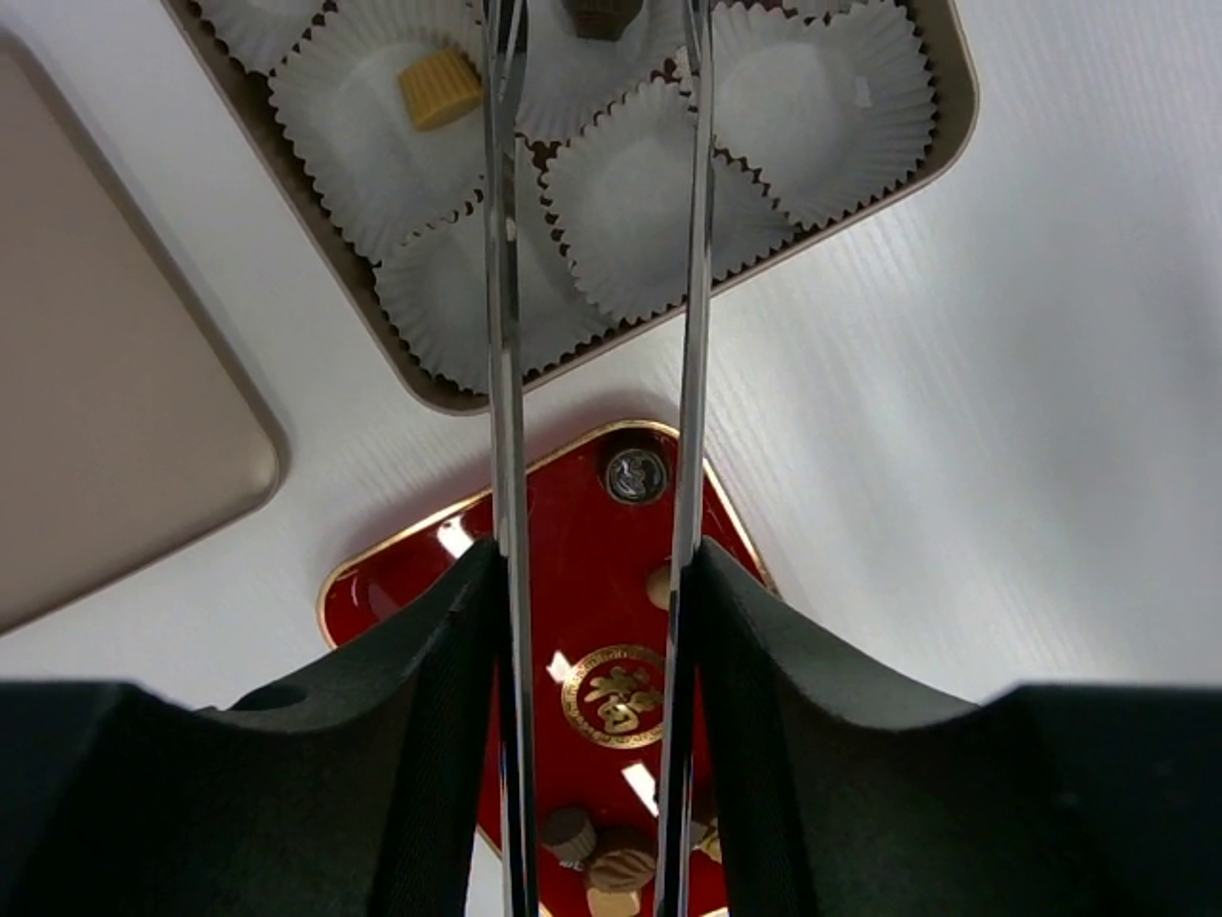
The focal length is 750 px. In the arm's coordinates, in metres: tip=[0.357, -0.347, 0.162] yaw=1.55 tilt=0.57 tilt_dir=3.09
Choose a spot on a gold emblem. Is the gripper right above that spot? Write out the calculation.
Gold emblem: pixel (613, 688)
Where the gripper would land: (593, 397)
Gap right in the image ~ 0.009 m
Gap up in the image ~ -0.132 m
Image right, in the arm's axes = (cos(yaw), sin(yaw)) = (cos(1.55), sin(1.55)) = (0.021, 1.000)
Image up, in the arm's axes = (-sin(yaw), cos(yaw)) = (-1.000, 0.021)
Move = gap right * image right + gap up * image up = 0.009 * (0.021, 1.000) + (-0.132) * (-1.000, 0.021) = (0.132, 0.006) m
Target = tip + move = (0.357, -0.347) + (0.132, 0.006) = (0.489, -0.341) m
Length of the move = sqrt(0.132**2 + 0.006**2) = 0.132 m
Lined up (within 0.02 m)? 0.132 >= 0.02, so no
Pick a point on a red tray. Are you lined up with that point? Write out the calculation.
Red tray: pixel (596, 545)
Where the gripper would land: (593, 397)
Gap right in the image ~ 0.001 m
Gap up in the image ~ -0.061 m
Image right, in the arm's axes = (cos(yaw), sin(yaw)) = (cos(1.55), sin(1.55)) = (0.021, 1.000)
Image up, in the arm's axes = (-sin(yaw), cos(yaw)) = (-1.000, 0.021)
Move = gap right * image right + gap up * image up = 0.001 * (0.021, 1.000) + (-0.061) * (-1.000, 0.021) = (0.061, 0.000) m
Target = tip + move = (0.357, -0.347) + (0.061, 0.000) = (0.418, -0.347) m
Length of the move = sqrt(0.061**2 + 0.000**2) = 0.061 m
Lined up (within 0.02 m)? 0.061 >= 0.02, so no
